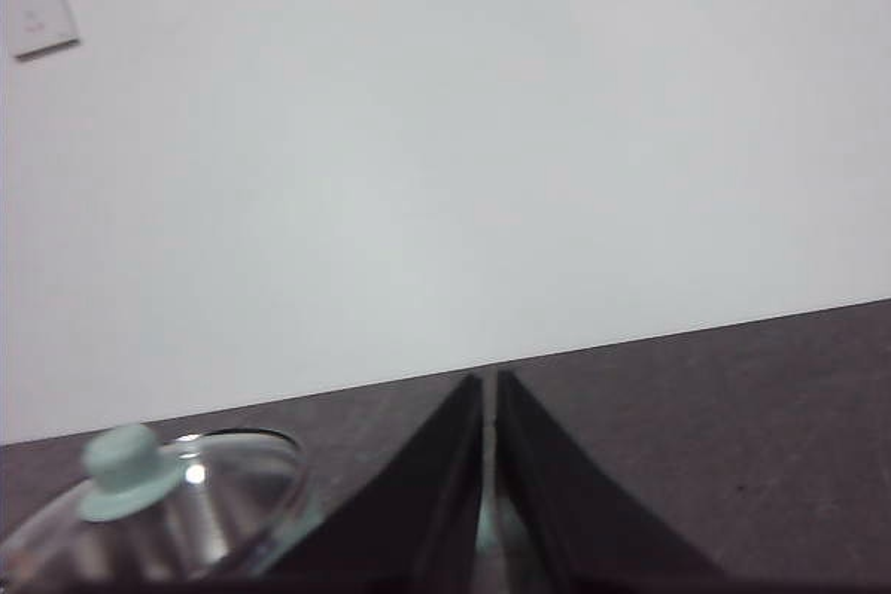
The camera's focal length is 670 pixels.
If I wanted my jaws lined up with the lid, how far would I slide sideways? [mm] Positive means right.
=> -149
Teleop check: in the wrist view, should I jog up or down to line up with the lid, and how far? [mm] Count down as positive.
=> 185
Would the gripper still be short of the lid after advancing 130 mm in the direction it points? Return a boolean.
=> true
